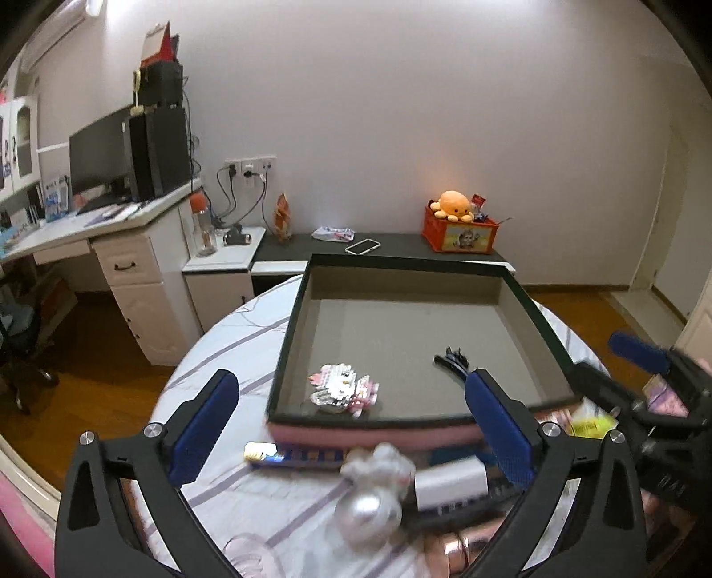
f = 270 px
<question>The pearly bauble at pixel (370, 511) — depth?</question>
<answer>Somewhere near 125 millimeters.</answer>
<question>Relative to the camera, is the shallow black-rimmed box at pixel (289, 351) nearer than the white block at pixel (450, 483)?</question>
<answer>No</answer>
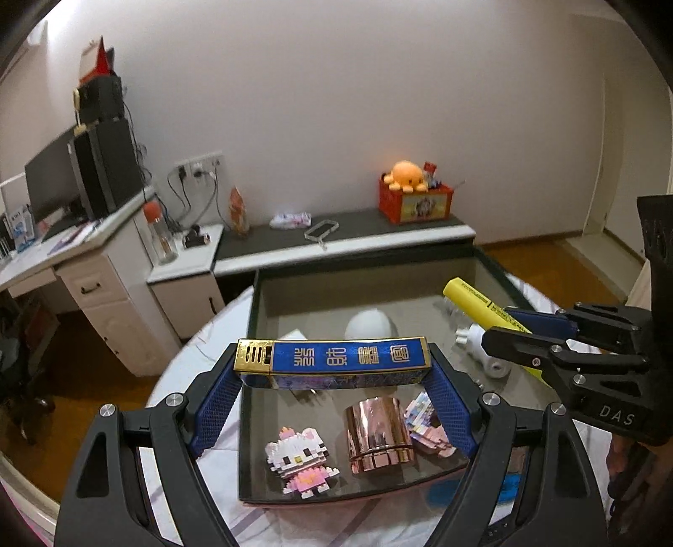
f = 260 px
<question>Point (182, 191) — depth?</question>
<answer>Somewhere near 1019 millimeters.</answer>
<question>Relative to the camera, is the open tray at pixel (254, 332) nearer than point (325, 142)?</question>
<answer>Yes</answer>
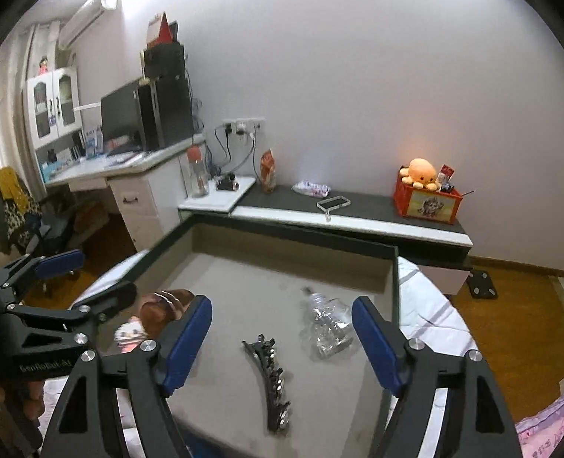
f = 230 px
<question>The black hair clip at pixel (272, 379) — depth?</question>
<answer>Somewhere near 160 millimeters.</answer>
<question>Relative to the camera, is point (225, 333) nearer than the orange plush at pixel (420, 174)?</question>
<answer>Yes</answer>
